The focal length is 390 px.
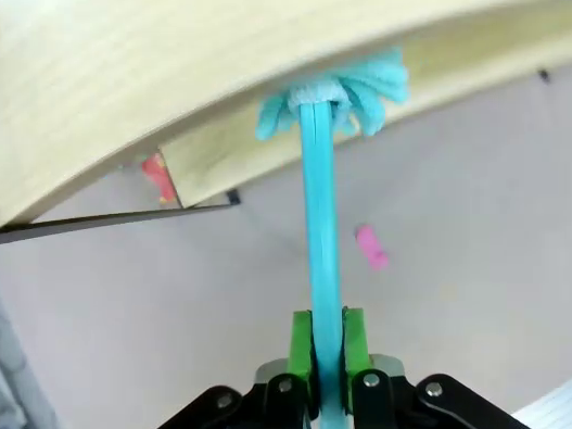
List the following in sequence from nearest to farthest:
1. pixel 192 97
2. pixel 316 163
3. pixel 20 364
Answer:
pixel 192 97 → pixel 316 163 → pixel 20 364

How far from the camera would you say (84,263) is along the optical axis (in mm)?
452

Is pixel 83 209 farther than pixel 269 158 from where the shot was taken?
Yes

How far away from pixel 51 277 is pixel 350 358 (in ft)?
1.58

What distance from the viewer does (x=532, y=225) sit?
0.40 meters

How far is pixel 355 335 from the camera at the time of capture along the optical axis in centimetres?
12.4

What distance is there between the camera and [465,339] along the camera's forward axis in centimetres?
41.4

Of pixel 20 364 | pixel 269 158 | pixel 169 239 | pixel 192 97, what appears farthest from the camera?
pixel 20 364

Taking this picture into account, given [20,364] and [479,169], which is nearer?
[479,169]

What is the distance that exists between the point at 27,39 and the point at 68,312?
0.46 metres

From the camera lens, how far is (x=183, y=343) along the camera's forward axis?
445mm

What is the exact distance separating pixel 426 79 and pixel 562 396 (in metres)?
0.66

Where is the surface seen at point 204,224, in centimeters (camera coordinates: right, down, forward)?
(-9.1, 1.1, 43.5)

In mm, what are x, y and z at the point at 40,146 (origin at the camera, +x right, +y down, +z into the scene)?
(-69, -19, 94)

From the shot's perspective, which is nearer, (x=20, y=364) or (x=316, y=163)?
(x=316, y=163)

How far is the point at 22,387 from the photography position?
4.788 ft

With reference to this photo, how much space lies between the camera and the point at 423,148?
40.8cm

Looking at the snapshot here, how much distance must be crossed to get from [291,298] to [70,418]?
1.294 feet

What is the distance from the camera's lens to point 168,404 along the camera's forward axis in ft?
1.48

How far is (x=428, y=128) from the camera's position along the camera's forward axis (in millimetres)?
406

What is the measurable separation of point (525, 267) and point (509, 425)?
1.301 feet

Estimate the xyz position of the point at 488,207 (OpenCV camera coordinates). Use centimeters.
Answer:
(22.8, -0.8, 40.4)

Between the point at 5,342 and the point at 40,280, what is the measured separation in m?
1.50
